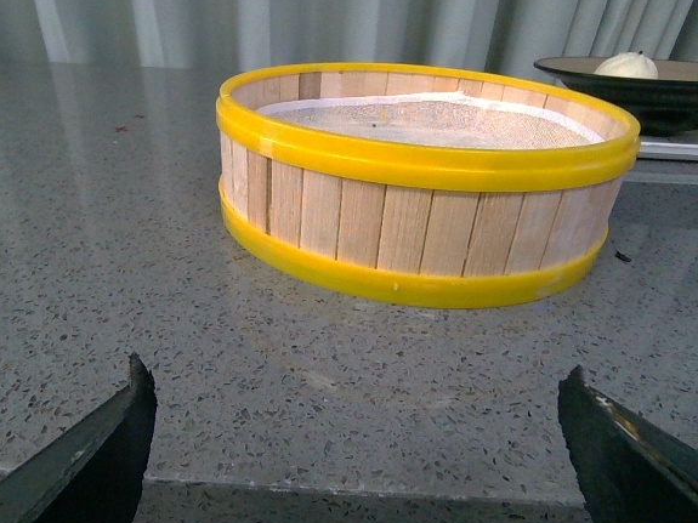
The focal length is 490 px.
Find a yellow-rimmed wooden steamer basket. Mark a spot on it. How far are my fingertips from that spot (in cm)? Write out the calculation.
Where the fingertips would meet: at (351, 395), depth ~ 10.2 cm
Yellow-rimmed wooden steamer basket: at (380, 220), depth ~ 19.5 cm
Forward = object depth - fingertip depth = 19.5 - 10.2 = 9.3 cm
Right of the fingertips ~ 2.0 cm
Down from the fingertips ~ -5.1 cm
Straight-line distance = sqrt(forward**2 + right**2 + down**2) = sqrt(9.3**2 + 2.0**2 + (-5.1)**2) = 10.8 cm
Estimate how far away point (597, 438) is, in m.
0.087
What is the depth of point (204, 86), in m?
0.631
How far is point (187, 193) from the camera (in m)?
0.312
